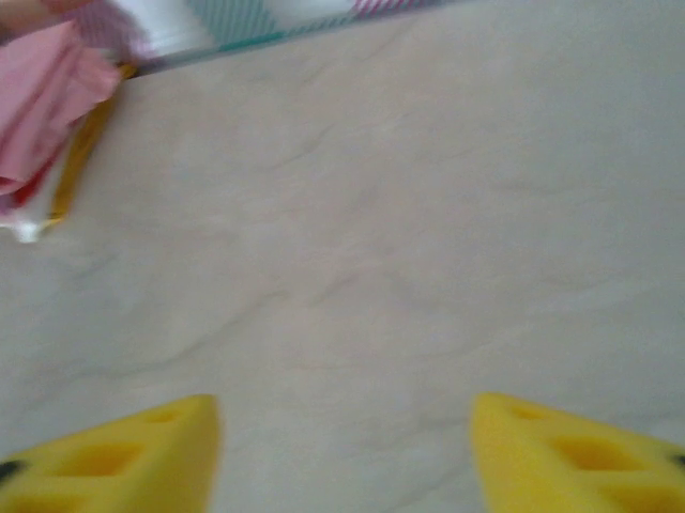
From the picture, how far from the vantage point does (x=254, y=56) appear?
17.51 inches

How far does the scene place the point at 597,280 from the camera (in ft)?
0.809

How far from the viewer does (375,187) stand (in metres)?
0.329

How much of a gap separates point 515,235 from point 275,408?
20.1 cm

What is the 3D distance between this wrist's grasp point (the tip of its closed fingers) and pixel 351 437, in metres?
0.193

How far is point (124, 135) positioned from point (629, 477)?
545mm

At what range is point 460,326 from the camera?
268mm

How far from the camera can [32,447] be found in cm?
37.1

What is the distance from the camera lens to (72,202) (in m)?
0.480

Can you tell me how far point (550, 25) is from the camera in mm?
319

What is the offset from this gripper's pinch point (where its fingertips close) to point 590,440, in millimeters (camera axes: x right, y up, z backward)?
(41, 5, 23)

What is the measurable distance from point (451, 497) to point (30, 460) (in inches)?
9.04

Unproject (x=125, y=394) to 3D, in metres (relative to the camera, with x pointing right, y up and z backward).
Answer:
(-0.178, -0.116, -0.352)

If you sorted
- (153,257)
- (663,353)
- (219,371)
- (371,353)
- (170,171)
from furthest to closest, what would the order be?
1. (170,171)
2. (153,257)
3. (219,371)
4. (371,353)
5. (663,353)

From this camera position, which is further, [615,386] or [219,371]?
[219,371]

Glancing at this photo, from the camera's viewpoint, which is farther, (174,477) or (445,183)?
(445,183)

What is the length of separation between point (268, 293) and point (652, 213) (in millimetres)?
262

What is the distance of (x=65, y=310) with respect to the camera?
0.419 metres

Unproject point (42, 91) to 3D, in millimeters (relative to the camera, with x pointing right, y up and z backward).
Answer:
(-301, 170, -425)

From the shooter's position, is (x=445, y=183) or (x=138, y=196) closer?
(x=445, y=183)

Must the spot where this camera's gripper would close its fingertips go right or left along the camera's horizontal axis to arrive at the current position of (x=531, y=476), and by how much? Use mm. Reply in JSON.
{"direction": "right", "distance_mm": 29}

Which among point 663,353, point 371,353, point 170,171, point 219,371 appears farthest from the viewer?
point 170,171

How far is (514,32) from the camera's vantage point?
330mm

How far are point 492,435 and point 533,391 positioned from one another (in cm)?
18.3

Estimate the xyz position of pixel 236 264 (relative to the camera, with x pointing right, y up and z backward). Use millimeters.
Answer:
(-86, -6, -355)

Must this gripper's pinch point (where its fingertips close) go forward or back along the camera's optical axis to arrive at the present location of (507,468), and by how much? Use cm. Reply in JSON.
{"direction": "back", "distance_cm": 1.9}

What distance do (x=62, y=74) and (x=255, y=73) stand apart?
0.667 ft
